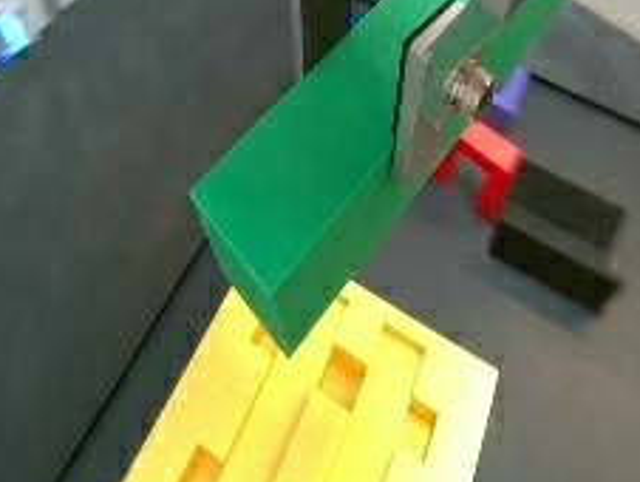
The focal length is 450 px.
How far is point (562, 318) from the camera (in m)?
0.446
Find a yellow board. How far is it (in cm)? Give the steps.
Location: (363, 440)
Opposite edges: (160, 421), (485, 421)
Size in the image = 485 - 160 = 325 px
Physical size ≈ 25.4 cm
Depth = focal length × physical size / size in the image = 450 × 25.4 / 325 = 35.2 cm
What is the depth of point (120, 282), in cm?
40.9
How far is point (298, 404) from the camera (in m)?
0.360
